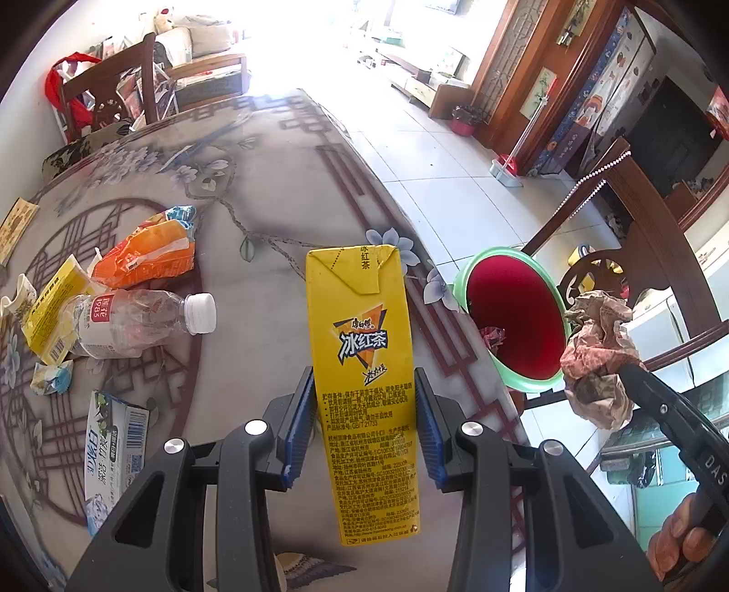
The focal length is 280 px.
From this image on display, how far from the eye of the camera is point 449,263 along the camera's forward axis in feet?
4.226

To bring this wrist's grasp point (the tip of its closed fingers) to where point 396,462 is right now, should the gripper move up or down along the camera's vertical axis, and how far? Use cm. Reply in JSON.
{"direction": "down", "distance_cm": 2.6}

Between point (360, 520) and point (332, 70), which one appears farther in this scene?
point (332, 70)

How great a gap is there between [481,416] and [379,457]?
0.174m

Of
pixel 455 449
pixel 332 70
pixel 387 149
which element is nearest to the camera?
pixel 455 449

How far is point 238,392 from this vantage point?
0.206 m

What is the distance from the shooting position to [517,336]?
1.740ft

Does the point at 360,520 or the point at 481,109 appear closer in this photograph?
the point at 360,520

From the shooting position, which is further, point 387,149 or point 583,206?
point 583,206

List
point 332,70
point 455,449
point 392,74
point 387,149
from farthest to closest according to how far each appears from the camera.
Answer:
point 332,70 > point 392,74 > point 387,149 > point 455,449

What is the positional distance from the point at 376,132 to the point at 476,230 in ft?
3.409

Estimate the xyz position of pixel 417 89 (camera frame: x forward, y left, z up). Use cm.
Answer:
(199.4, -49.2, 203.1)

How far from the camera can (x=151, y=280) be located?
0.214 meters

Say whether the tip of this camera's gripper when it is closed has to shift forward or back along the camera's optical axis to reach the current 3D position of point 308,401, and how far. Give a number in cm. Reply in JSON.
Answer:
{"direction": "back", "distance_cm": 3.4}

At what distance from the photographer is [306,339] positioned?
237mm

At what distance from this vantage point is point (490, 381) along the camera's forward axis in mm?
247

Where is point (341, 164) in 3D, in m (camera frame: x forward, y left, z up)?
(0.349, 0.031, 0.196)

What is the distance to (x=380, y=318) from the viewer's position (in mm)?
103

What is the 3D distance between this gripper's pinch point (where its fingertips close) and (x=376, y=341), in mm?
36

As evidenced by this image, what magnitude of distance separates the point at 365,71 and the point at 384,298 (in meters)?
3.695

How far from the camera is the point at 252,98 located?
1.389 feet

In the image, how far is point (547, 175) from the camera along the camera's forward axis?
2.050m

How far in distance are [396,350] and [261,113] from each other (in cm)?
51.1

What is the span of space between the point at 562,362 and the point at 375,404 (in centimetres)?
11.3

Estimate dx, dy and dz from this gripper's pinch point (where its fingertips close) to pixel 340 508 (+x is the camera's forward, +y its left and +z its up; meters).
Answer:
(-0.040, 0.010, -0.046)

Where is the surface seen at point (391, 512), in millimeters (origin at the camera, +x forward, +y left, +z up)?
(94, -11, -86)

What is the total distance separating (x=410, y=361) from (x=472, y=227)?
1.534 m
